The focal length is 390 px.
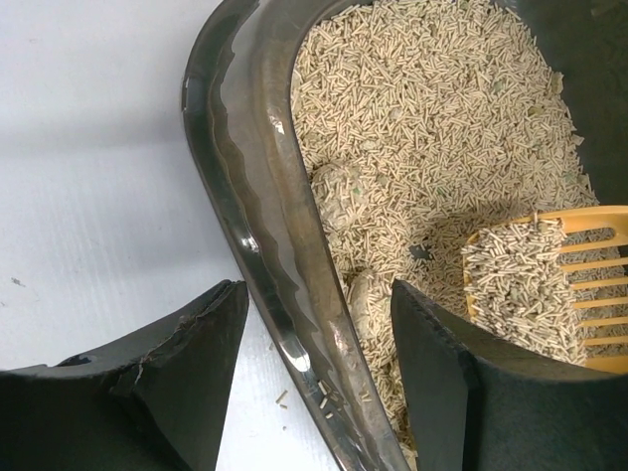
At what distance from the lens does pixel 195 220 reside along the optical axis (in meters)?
0.22

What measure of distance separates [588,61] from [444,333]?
0.785 feet

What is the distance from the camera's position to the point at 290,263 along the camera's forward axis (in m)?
0.15

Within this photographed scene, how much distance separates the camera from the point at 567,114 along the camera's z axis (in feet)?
0.86

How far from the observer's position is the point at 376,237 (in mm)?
236

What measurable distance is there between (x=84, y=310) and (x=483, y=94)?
270 mm

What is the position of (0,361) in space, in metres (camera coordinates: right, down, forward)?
(-0.169, 0.068, 0.208)

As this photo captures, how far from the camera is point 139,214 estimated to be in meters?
0.22

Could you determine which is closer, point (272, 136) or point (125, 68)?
point (272, 136)

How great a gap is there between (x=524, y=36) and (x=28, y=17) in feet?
0.94

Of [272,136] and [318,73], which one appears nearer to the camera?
[272,136]

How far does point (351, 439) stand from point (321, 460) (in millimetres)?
109

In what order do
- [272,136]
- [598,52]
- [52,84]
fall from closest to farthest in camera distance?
[272,136] < [52,84] < [598,52]

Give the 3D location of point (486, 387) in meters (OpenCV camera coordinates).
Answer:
(0.028, 0.025, 0.062)

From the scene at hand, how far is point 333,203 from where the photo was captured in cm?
22.0

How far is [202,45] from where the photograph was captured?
0.15 m

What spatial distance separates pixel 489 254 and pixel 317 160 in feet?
0.36

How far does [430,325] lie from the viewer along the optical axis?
0.314 feet

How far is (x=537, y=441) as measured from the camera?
53mm

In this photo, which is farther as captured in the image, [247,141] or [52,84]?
[52,84]

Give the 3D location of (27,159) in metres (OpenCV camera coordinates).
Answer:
(-0.149, -0.040, 0.202)

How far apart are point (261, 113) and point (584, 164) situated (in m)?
0.25

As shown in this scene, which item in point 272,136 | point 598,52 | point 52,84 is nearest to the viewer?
point 272,136
